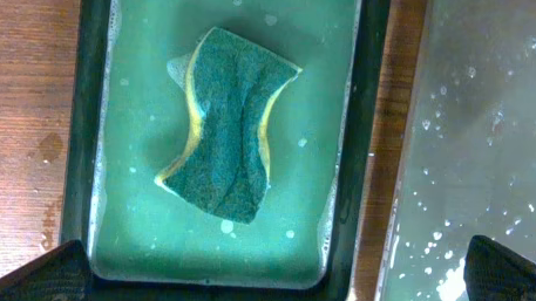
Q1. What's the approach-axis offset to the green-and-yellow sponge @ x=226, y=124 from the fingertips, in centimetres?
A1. 16.0 cm or so.

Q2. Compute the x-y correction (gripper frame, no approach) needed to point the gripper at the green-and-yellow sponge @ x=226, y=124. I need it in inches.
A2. It's 1.4 in to the left and 1.6 in down in the gripper's frame.

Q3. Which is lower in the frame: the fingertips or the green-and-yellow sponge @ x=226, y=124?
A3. The fingertips are lower in the frame.

